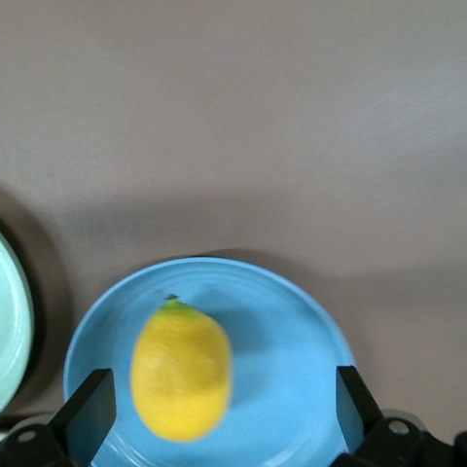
the blue plate at pixel (280, 422) vertical alignment error from the gripper's centerline, hand camera (mm; count up as positive) = -87
fingertips → the lemon at pixel (181, 369) (mm) = 56
forward gap from the gripper tips along the tool axis to the blue plate at pixel (280, 422) (mm) = 96
the blue plate at pixel (280, 422) lateral displacement relative to the gripper (mm; use signs: + is right) = +33
